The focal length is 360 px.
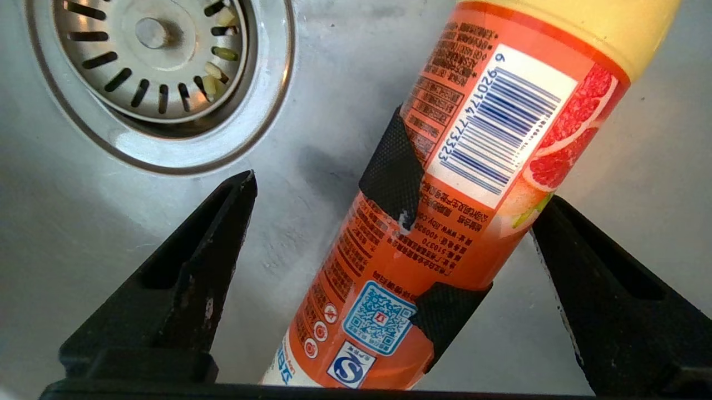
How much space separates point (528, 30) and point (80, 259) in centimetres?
21.5

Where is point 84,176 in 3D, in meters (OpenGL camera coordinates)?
(-0.129, 0.013, -0.169)

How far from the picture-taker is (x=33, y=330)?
19.0cm

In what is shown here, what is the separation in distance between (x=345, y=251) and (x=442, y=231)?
3.2 centimetres

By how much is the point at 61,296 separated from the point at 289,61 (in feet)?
0.560

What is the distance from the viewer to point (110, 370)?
6.0 centimetres

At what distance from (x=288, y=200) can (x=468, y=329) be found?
0.100m

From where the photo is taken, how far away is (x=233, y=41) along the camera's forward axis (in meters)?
0.147

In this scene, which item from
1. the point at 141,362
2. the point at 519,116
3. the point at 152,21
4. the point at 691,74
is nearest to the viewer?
the point at 141,362

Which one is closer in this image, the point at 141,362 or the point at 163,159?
the point at 141,362

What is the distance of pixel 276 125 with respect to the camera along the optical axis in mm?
150

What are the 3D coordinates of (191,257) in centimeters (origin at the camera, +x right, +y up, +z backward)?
(-4.1, -1.3, -8.9)

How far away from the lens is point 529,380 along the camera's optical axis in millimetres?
164

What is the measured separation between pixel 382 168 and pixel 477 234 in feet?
0.107

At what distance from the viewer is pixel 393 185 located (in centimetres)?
10.1

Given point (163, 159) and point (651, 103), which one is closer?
point (651, 103)

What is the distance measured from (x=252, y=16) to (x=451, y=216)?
110 millimetres

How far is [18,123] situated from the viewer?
16.3cm

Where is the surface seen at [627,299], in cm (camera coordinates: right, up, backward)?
(5.8, -2.0, -7.6)

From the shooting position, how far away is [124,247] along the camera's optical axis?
177mm

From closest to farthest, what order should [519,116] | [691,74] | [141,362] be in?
[141,362] < [519,116] < [691,74]

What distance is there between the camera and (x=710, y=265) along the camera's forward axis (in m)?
0.139

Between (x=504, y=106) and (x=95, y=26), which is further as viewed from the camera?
(x=95, y=26)
